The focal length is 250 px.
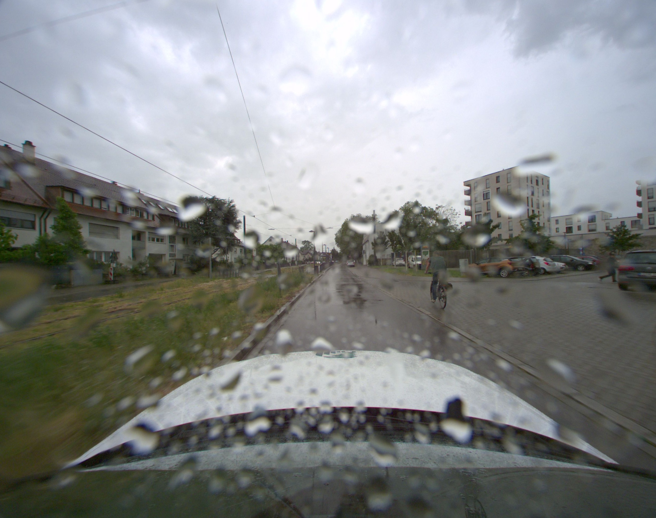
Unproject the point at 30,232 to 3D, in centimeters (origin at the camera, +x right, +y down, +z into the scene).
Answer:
(-2433, -198, 1976)

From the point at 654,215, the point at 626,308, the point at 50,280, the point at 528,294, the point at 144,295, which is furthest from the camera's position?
the point at 654,215

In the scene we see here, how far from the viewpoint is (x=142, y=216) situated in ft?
104

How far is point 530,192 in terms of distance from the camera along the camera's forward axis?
191 feet

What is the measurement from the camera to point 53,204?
21.3 metres

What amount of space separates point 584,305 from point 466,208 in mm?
69016

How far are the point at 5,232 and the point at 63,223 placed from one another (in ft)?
12.4

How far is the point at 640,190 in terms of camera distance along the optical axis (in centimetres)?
6026

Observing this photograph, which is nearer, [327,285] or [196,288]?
[327,285]

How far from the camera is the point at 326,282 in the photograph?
16612mm

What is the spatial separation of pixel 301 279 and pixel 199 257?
31.4m

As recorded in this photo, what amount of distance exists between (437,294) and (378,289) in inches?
211

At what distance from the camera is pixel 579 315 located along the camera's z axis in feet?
19.0

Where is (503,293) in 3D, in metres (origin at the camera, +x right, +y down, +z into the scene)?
(6.54, 1.36, 9.41)

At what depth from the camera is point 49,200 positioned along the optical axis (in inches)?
839

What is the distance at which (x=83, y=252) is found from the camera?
19792mm

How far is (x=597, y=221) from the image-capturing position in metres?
77.8

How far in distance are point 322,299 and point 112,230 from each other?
98.7 ft

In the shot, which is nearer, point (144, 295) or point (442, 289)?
point (442, 289)

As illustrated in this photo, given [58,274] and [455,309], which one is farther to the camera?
[58,274]

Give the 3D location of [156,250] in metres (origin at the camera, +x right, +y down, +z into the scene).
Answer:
(-23.96, -0.95, 33.38)

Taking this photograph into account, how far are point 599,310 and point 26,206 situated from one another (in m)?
34.2

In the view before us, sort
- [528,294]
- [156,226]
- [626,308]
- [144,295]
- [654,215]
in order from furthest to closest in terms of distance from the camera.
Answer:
1. [654,215]
2. [156,226]
3. [144,295]
4. [528,294]
5. [626,308]
